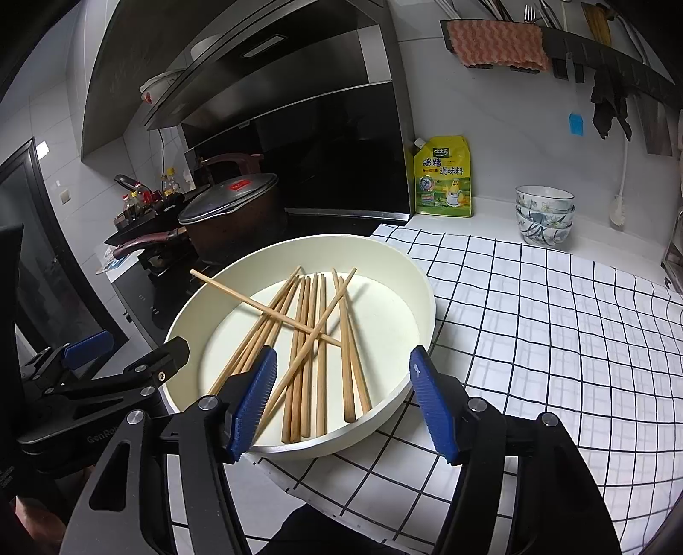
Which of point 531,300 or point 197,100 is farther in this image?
point 197,100

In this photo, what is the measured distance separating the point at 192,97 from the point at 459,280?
33.81 inches

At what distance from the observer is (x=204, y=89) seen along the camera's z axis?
0.498m

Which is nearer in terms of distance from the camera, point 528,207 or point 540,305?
point 540,305

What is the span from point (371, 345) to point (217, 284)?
0.681 ft

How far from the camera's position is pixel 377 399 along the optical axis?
21.8 centimetres

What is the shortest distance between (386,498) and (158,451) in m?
0.178

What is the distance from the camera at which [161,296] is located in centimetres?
50.6

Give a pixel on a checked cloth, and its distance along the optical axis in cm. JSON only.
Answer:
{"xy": [555, 324], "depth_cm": 25.0}

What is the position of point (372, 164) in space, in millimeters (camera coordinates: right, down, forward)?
(62, -268, 505)

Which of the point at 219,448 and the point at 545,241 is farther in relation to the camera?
the point at 545,241

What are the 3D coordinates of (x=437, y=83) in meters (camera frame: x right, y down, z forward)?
(0.191, -0.422, 0.381)

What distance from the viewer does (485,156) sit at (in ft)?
1.416

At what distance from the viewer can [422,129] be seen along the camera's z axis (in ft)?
1.540

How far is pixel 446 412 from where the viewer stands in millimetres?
70

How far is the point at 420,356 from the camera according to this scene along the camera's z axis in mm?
106

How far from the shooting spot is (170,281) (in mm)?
555

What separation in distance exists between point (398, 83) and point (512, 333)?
481 millimetres

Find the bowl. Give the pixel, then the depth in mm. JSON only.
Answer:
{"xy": [384, 264], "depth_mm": 319}
